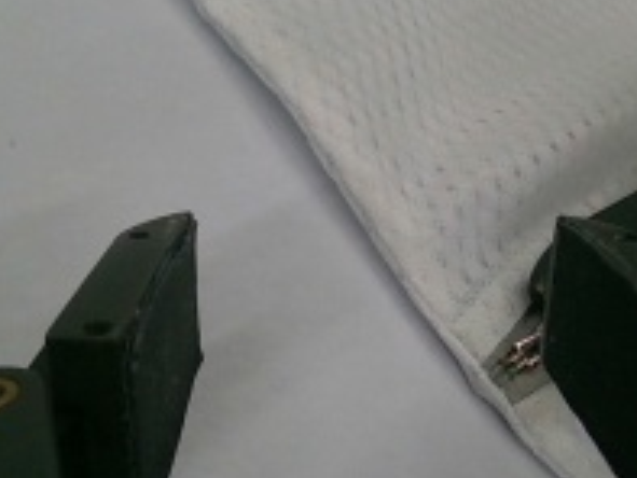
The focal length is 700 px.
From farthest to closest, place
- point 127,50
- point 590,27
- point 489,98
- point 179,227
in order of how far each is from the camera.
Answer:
1. point 590,27
2. point 489,98
3. point 127,50
4. point 179,227

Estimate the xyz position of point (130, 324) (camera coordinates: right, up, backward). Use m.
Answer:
(-0.020, -0.009, -0.075)

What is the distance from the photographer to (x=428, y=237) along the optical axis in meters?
0.166

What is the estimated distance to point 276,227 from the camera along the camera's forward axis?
0.516 ft

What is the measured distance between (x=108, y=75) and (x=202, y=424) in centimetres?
8.1

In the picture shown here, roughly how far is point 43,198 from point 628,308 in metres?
0.112

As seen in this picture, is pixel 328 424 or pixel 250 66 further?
pixel 250 66

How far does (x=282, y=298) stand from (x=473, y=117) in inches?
2.90

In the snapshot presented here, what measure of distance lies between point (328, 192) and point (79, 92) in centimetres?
6.0

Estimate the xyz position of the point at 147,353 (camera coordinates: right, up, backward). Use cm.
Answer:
(-2.0, -1.3, -7.9)

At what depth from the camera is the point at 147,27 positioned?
0.551 ft

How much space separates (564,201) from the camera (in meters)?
0.183

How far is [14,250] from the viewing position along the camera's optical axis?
0.137 meters

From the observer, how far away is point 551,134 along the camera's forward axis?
188 millimetres

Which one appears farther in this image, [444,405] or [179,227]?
[444,405]

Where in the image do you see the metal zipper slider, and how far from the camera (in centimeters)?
(522, 356), 16.0 centimeters

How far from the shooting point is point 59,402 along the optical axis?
0.073m

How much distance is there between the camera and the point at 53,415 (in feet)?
0.220
